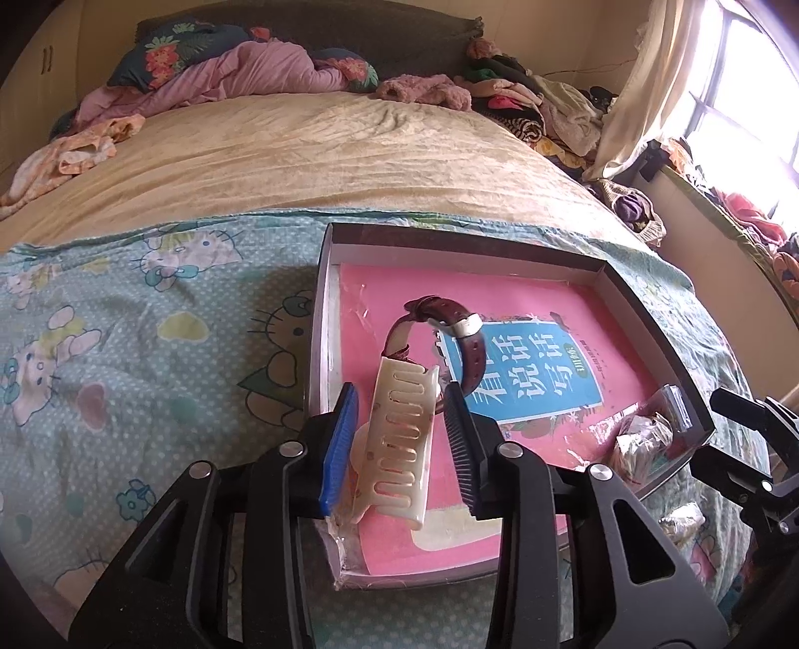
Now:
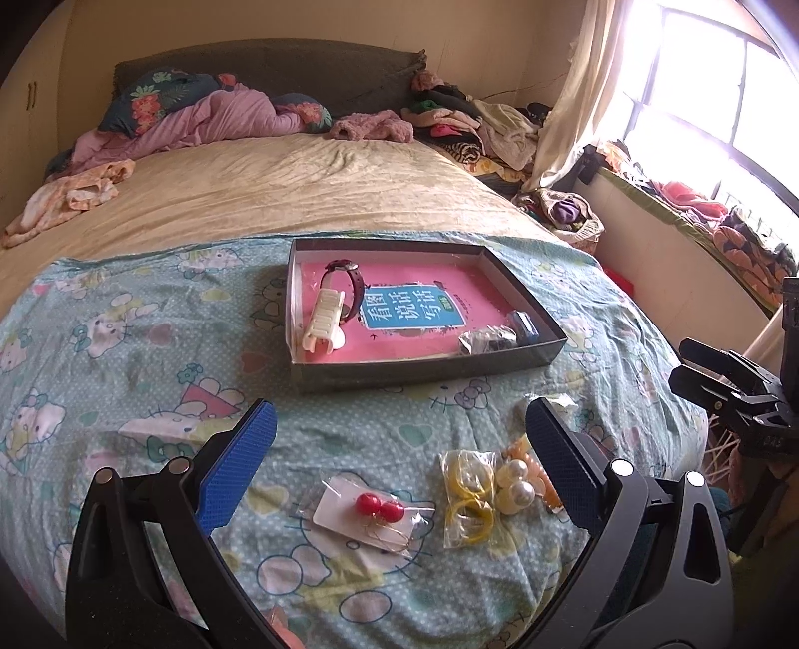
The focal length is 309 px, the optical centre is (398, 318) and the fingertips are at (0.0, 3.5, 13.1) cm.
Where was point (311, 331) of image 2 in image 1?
[376, 497]
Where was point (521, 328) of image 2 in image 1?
[677, 418]
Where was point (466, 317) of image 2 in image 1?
[603, 386]
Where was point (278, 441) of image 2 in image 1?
out of view
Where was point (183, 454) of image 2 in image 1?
out of view
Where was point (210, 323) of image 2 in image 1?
[165, 397]
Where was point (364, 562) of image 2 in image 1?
out of view
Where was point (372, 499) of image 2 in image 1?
out of view
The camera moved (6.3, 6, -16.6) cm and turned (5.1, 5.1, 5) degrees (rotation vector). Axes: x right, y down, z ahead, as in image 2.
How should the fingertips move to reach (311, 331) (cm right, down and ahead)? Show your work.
In image 1: (376, 497)
Lens distortion: noticeable, but triangulation still works here
Without the rotation = (376, 497) rotated by (-5.1, -5.1, -5) degrees = (364, 540)
Disparity in y = 540 - 331 = 209 px
Pixels from centre = 540 - 318 = 222 px
Depth = (focal length · move down - pixels from centre · move ahead) / disparity = (309 · 6 - 222 · (-16.6)) / 209 = (1854 - (-3685.2)) / 209 = 5539.2 / 209 = 26.5 cm
Right of the camera ≈ -7.7 cm
Down from the camera ≈ 1.1 cm
Offset = (right, down, depth) - fingertips = (-7.7, 1.1, 26.5) - (0.0, 3.5, 13.1) = (-7.7, -2.4, 13.4) cm
Between the fingers? no
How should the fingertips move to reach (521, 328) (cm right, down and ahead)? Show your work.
In image 1: (677, 418)
Lens distortion: too large to triangulate
Estimated depth ≈ 32.8 cm
Right of the camera ≈ 13.8 cm
Down from the camera ≈ 1.2 cm
Offset = (right, down, depth) - fingertips = (13.8, 1.2, 32.8) - (0.0, 3.5, 13.1) = (13.8, -2.3, 19.7) cm
Between the fingers? no
